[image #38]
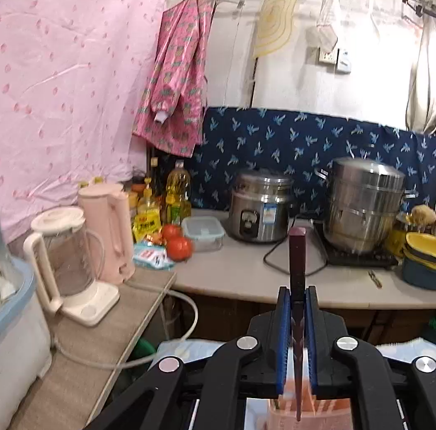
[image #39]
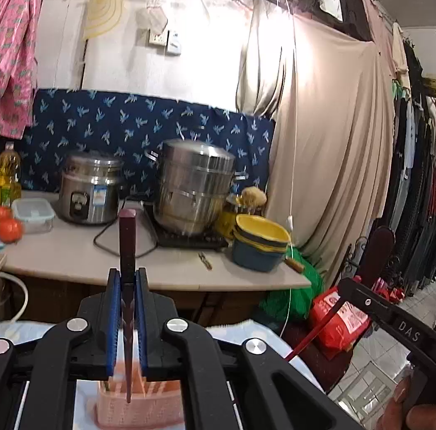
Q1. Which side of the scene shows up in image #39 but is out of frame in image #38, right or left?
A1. right

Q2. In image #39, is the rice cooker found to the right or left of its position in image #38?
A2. left

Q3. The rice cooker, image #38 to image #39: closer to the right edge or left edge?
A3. left edge

